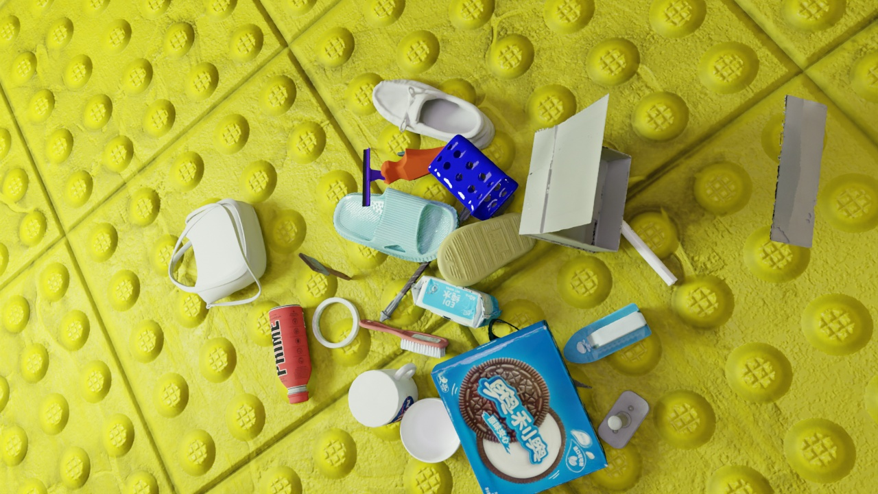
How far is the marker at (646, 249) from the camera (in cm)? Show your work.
Opposite edges: (621, 225), (674, 284)
Actual size parallel to the image plane ~ 12.7 cm
Size in the image = sqrt((674 - 621)**2 + (284 - 225)**2) = 79 px
Focal length ~ 630 px
Depth = focal length * actual size / size in the image = 630 * 12.7 / 79 = 101.3 cm
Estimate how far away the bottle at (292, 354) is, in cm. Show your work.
Opposite edges: (283, 305), (299, 403)
Actual size parallel to the image plane ~ 18.1 cm
Size in the image = sqrt((299 - 283)**2 + (403 - 305)**2) = 99 px
Depth = focal length * actual size / size in the image = 630 * 18.1 / 99 = 115.2 cm
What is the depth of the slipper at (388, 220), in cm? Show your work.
Opposite edges: (335, 206), (445, 237)
Actual size parallel to the image plane ~ 20.1 cm
Size in the image = sqrt((445 - 335)**2 + (237 - 206)**2) = 114 px
Depth = focal length * actual size / size in the image = 630 * 20.1 / 114 = 111.1 cm
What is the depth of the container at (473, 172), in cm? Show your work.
Opposite edges: (439, 152), (503, 207)
Actual size parallel to the image plane ~ 13.9 cm
Size in the image = sqrt((503 - 439)**2 + (207 - 152)**2) = 84 px
Depth = focal length * actual size / size in the image = 630 * 13.9 / 84 = 104.2 cm
